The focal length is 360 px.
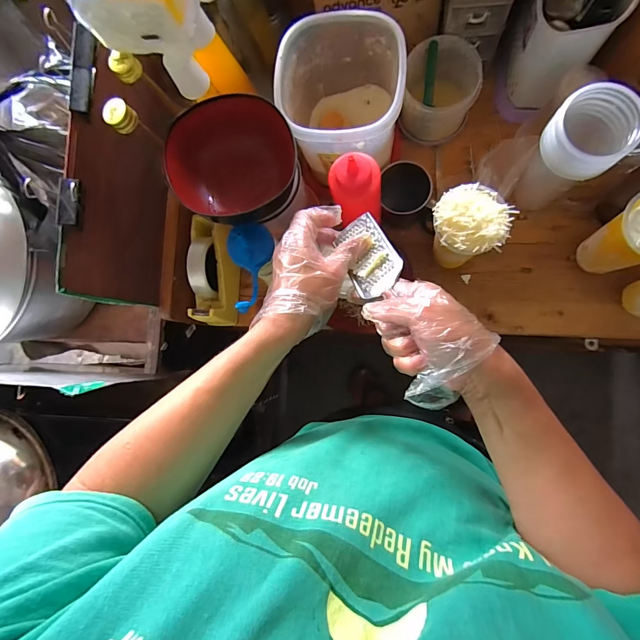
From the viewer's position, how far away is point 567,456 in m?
0.290

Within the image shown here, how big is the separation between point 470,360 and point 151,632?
0.823ft

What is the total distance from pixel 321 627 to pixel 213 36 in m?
0.574

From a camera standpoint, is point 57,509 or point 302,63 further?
point 302,63

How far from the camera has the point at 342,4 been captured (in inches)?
21.09

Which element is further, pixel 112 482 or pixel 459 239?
pixel 459 239

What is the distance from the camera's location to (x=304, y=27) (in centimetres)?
48.3

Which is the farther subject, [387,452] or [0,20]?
[0,20]

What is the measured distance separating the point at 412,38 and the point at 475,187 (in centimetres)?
31.2

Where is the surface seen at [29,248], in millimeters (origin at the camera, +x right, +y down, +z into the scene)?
(-453, -111, 591)

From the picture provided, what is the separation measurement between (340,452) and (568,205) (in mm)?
547

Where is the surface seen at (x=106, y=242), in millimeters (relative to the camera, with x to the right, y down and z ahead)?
(-269, -98, 473)

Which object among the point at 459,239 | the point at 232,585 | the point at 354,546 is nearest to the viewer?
the point at 232,585

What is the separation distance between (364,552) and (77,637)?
15.8cm

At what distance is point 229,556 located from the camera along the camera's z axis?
215mm

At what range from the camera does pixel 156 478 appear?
33.1 centimetres

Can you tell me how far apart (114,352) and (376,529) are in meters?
0.985

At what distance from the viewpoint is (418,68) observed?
1.847 feet

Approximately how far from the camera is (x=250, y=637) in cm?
17.5

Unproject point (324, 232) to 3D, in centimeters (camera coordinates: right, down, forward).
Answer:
(0.7, -10.5, 44.1)

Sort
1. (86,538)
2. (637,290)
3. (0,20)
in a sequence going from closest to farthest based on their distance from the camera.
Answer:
1. (86,538)
2. (637,290)
3. (0,20)

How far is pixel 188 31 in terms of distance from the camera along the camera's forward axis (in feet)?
1.243

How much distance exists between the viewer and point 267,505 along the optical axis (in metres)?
0.258
